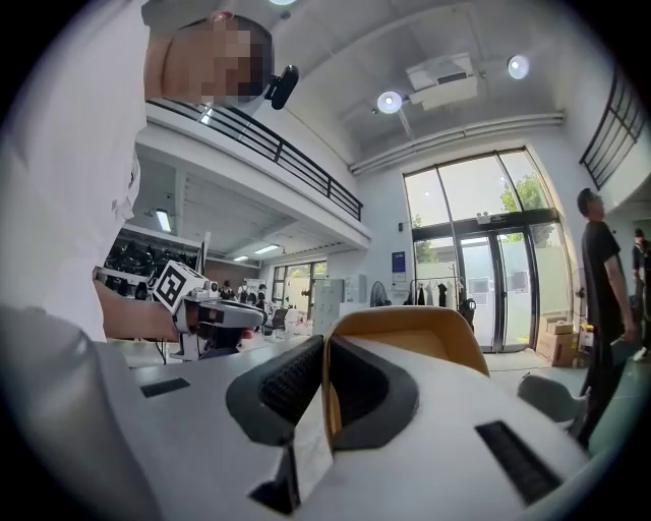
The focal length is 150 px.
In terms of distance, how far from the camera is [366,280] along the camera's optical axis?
138.40 inches

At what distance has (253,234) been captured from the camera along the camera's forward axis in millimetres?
3644

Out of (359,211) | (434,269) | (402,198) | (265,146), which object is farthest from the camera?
(359,211)

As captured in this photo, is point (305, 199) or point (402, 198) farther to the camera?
point (402, 198)

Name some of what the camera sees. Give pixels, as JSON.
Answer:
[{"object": "container", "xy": [411, 329]}]

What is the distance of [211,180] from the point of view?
1427 mm

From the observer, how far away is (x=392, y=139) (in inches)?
137.02

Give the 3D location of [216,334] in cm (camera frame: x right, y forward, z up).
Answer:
(-19.5, 22.3, -13.3)

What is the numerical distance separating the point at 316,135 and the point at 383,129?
193.0cm

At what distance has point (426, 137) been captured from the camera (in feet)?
8.568

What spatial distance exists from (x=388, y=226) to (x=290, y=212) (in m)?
2.326

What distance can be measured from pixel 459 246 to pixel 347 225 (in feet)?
7.685

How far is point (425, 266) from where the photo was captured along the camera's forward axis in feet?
9.618

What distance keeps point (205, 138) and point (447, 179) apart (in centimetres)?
446.4

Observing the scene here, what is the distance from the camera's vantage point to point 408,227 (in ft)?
10.236

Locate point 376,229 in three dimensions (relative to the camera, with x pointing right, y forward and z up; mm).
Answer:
(1213, 3596, 722)

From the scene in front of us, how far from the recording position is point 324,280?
3820 millimetres

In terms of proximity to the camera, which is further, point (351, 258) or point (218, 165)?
point (351, 258)
